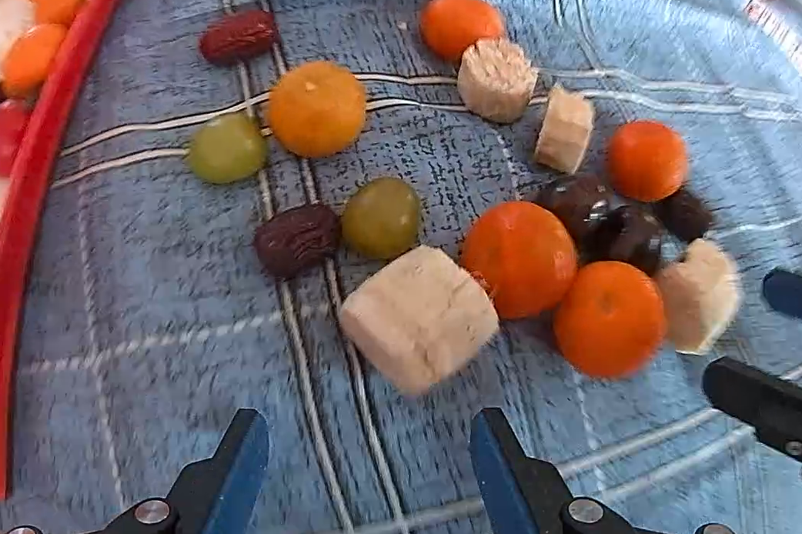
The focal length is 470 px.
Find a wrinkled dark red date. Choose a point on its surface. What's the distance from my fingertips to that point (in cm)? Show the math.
Where the fingertips would meet: pixel (367, 420), depth ≈ 13.1 cm
Wrinkled dark red date: pixel (299, 238), depth ≈ 13.9 cm
Forward = object depth − fingertip depth = 13.9 − 13.1 = 0.8 cm
Right of the fingertips ≈ -2.0 cm
Down from the fingertips ≈ -5.2 cm
Distance = √(forward² + right² + down²) = √(0.8² + (-2.0)² + (-5.2)²) = 5.6 cm
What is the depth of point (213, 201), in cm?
15.1
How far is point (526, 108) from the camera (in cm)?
17.3
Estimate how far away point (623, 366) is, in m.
0.127
